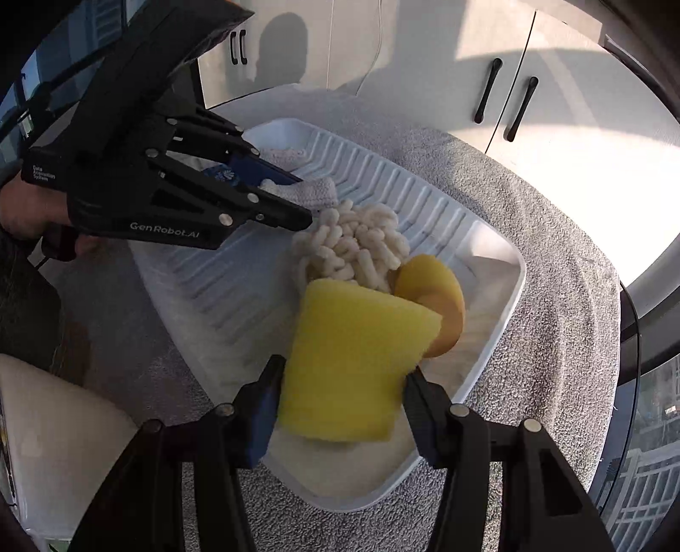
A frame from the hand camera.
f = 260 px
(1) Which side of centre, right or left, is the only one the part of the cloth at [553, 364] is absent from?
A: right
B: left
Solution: B
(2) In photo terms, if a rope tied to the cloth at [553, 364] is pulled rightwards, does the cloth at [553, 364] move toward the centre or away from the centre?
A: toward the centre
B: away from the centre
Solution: B
